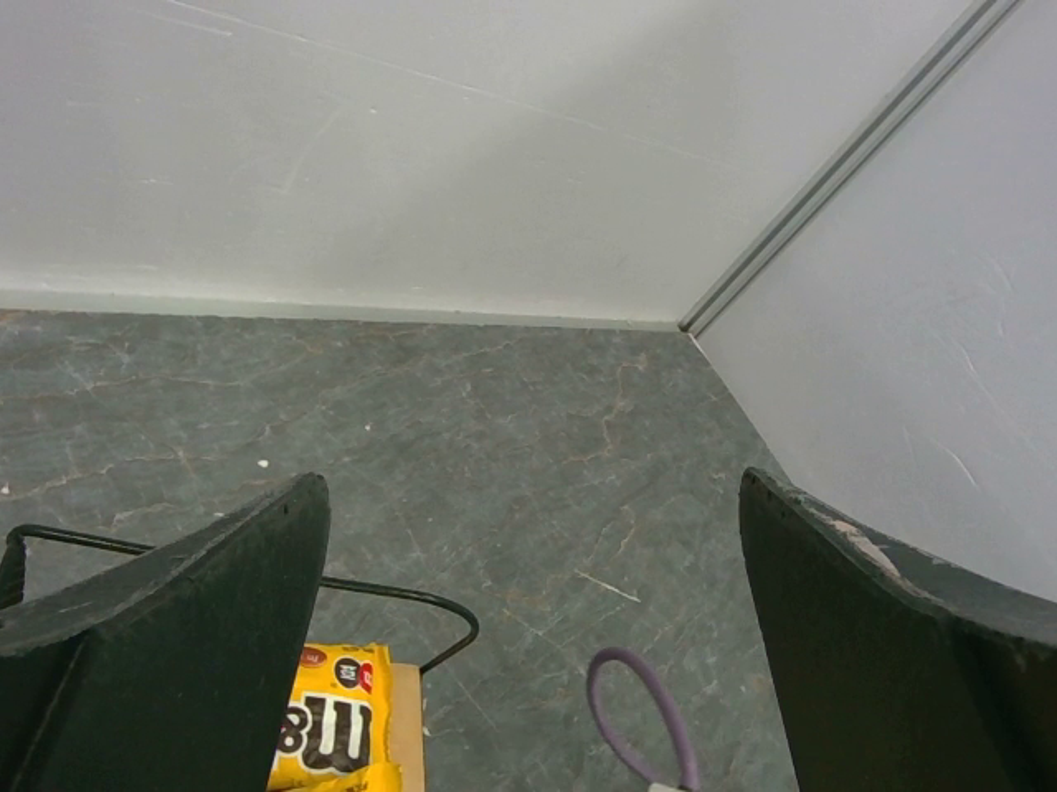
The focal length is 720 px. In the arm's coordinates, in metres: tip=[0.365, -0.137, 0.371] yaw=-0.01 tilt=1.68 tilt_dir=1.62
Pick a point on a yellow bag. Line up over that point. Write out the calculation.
Yellow bag: at (336, 721)
Spot straight below the gripper: (311, 756)
Offset right in the image ≈ 0.006 m
Offset up in the image ≈ 0.013 m
Image right, in the arm's axes = (cos(yaw), sin(yaw)) = (cos(-0.01), sin(-0.01)) = (1.000, -0.010)
Image up, in the arm's axes = (-sin(yaw), cos(yaw)) = (0.010, 1.000)
Move = offset right × image right + offset up × image up = 0.006 × (1.000, -0.010) + 0.013 × (0.010, 1.000) = (0.006, 0.013) m
New position = tip + move = (0.365, -0.137) + (0.006, 0.013) = (0.371, -0.124) m
Length of the move = √(0.006² + 0.013²) = 0.014 m
Lined up to begin with (within 0.02 m)? 0.014 < 0.02, so yes
